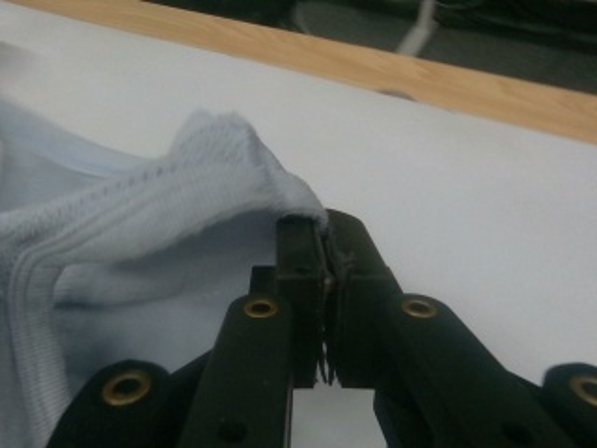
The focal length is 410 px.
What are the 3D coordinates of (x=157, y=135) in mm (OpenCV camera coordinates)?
(-110, -69, 311)

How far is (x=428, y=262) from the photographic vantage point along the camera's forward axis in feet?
0.789

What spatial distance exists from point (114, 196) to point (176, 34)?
1.215 feet

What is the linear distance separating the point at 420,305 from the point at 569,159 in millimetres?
282

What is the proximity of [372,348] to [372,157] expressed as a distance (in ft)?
0.756

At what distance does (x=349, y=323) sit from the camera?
0.079 m

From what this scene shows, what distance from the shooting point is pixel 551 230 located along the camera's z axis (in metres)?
0.255

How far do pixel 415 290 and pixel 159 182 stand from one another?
15.4 centimetres

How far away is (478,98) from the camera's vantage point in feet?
1.200

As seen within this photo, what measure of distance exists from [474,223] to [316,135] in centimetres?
12.8

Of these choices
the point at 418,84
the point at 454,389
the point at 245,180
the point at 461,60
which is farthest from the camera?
the point at 461,60

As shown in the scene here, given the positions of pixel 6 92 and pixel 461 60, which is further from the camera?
pixel 461 60

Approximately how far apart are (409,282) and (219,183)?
14.5cm

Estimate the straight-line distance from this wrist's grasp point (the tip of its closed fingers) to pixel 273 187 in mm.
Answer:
22

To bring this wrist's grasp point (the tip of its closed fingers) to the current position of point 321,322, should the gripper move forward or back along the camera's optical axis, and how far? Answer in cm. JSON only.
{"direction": "back", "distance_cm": 3.2}

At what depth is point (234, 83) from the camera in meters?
0.352

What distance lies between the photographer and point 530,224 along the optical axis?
257 mm

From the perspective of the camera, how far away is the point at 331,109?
329 millimetres

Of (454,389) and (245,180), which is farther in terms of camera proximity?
(245,180)

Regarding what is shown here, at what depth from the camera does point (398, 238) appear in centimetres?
25.1

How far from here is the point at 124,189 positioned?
5.53 inches

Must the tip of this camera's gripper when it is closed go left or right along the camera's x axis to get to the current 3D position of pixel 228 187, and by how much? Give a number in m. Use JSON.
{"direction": "left", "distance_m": 0.024}

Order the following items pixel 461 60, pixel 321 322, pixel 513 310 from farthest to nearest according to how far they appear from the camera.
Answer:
1. pixel 461 60
2. pixel 513 310
3. pixel 321 322

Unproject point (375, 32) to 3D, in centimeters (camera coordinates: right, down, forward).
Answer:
(30.1, -74.9, 160.0)

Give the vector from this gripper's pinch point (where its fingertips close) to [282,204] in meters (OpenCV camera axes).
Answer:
(-0.007, -0.012, 0.002)

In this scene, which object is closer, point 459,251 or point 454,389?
point 454,389

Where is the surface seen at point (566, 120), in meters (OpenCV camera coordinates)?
(0.220, -0.085, 0.344)
